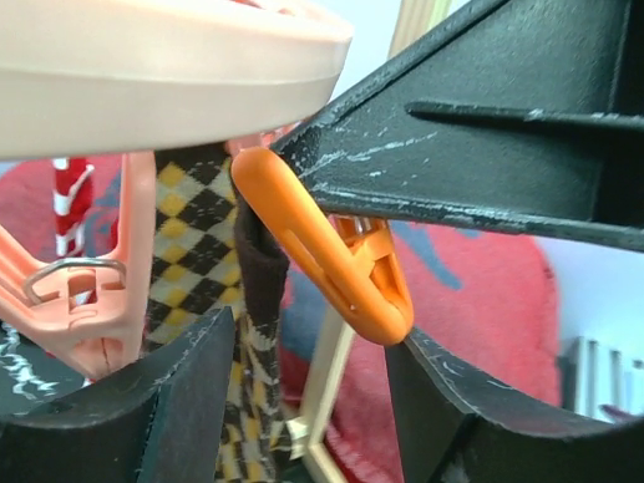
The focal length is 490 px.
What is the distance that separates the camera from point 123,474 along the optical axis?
0.195 ft

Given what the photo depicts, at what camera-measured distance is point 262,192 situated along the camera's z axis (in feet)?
0.321

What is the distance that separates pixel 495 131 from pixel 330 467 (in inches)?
14.42

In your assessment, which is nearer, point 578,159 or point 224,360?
point 578,159

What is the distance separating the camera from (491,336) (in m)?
0.422

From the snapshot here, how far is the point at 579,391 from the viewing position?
0.568m

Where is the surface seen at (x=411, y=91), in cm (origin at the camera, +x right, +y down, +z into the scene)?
(1.9, -3.2, 10.6)

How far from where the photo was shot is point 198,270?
26.7 cm

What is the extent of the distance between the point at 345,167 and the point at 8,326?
51.6 cm

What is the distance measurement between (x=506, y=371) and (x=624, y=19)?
356 mm

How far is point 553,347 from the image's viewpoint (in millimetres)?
520

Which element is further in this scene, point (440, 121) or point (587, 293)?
point (587, 293)

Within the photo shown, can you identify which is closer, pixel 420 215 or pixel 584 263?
pixel 420 215

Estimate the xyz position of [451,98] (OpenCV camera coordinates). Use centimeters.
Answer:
(2.8, -3.1, 10.7)

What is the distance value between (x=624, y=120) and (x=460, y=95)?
3.3 centimetres

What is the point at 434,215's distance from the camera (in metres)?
0.107

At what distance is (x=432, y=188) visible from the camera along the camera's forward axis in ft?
0.355
